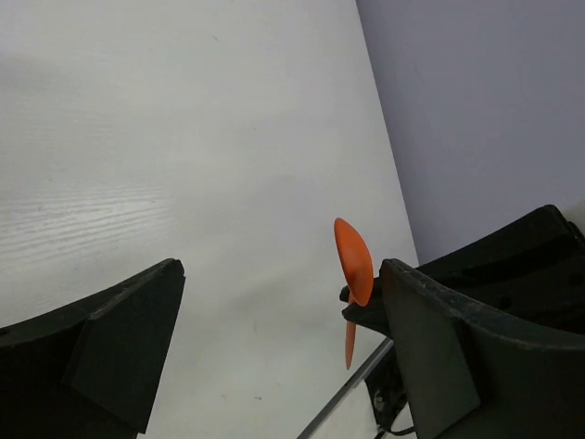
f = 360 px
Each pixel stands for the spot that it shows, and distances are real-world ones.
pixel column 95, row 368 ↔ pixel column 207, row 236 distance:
26 cm
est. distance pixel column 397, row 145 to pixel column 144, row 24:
61 cm
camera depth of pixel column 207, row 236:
35 cm
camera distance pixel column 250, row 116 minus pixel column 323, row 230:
-8 cm
